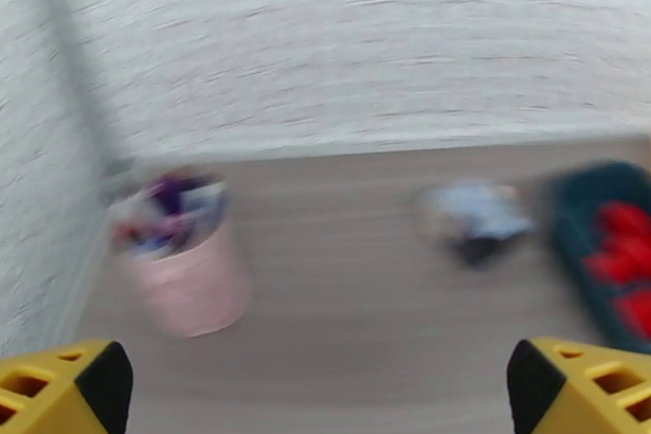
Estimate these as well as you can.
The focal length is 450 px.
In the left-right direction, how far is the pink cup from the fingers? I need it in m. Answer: It comes to 0.093 metres left.
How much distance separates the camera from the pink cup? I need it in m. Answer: Somewhere near 0.357 metres.
